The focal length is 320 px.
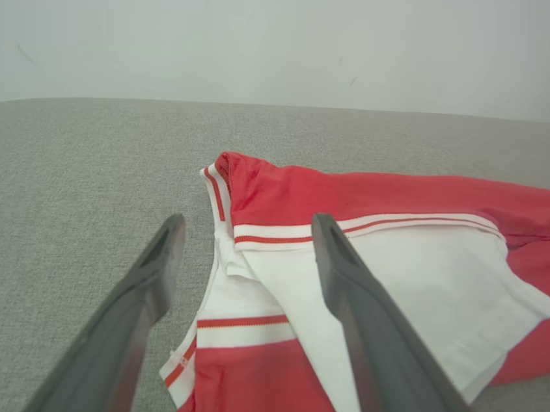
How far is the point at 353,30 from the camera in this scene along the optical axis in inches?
23.44

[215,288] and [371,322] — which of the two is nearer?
[371,322]

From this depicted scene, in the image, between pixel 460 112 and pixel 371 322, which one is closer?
pixel 371 322

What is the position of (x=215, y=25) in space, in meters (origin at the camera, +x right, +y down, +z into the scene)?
(-0.104, -0.320, 0.553)

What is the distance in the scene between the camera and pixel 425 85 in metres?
0.672

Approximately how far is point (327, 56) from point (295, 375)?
60.1cm

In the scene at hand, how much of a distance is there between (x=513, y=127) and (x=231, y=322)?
0.510 metres

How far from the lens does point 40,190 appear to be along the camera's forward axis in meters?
0.227

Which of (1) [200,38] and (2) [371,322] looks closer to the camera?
(2) [371,322]

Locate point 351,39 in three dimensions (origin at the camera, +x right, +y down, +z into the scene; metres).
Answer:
(0.142, -0.310, 0.602)

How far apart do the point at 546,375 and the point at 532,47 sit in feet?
2.395

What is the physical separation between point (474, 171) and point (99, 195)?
34.9cm

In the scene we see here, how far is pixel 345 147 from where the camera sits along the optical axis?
0.340 m

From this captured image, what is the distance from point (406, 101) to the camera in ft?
2.253

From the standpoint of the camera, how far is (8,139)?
28.8cm

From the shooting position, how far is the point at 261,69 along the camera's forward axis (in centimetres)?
61.0

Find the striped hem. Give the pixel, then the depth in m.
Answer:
[244, 331], 0.151 m

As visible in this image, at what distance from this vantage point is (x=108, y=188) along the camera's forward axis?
238 mm
